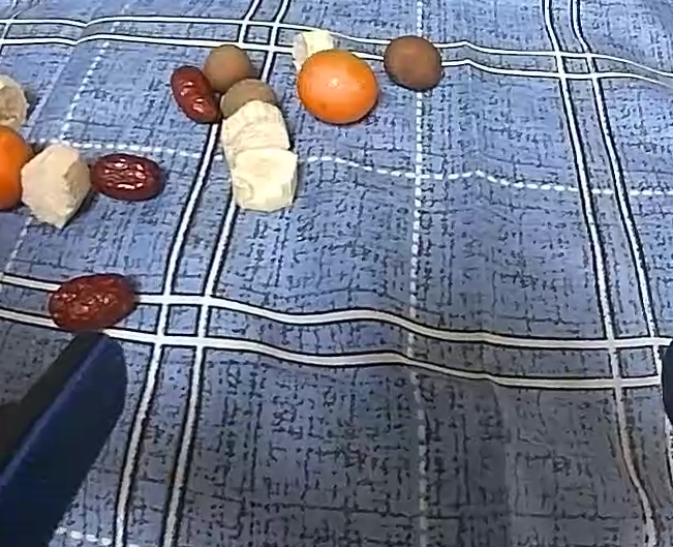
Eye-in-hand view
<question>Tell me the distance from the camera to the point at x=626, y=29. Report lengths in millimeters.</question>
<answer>194 mm.</answer>
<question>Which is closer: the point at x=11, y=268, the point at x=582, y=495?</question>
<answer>The point at x=582, y=495.</answer>
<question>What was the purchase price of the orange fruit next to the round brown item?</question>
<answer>The price of the orange fruit cannot be determined from the photo.</answer>
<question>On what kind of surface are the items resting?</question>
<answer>The items are resting on a blue fabric with white and dark lines forming a plaid pattern.</answer>
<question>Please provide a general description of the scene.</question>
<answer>Several small food items, including orange fruits, wrinkled dark red fruits resembling dates, round brown items and pale cream-coloured chunks, are scattered over a patterned blue cloth. Most of them are gathered toward the upper left, while the right side of the cloth is largely empty. Parts of a dark gripper are visible at the left and right edges.</answer>
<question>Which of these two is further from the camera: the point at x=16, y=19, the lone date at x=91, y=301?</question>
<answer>The point at x=16, y=19.</answer>
